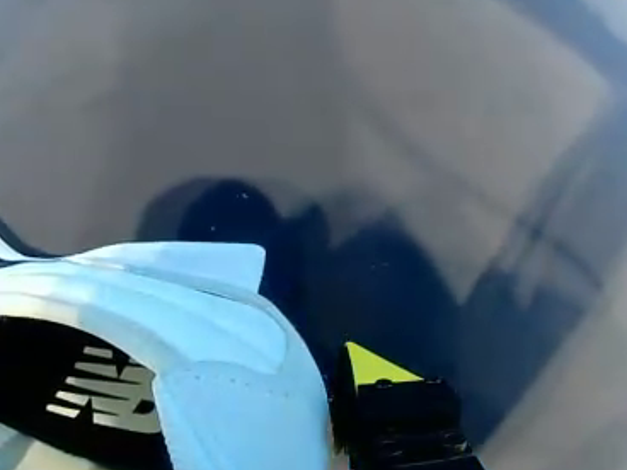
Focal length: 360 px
Point column 19, row 205 is at a depth of 14.9 centimeters.
The Euclidean distance from point column 564, row 346 to point column 184, row 57 measures 30.3 centimeters.
Along the camera's viewing axis, point column 72, row 111 is 15.6 centimeters out.
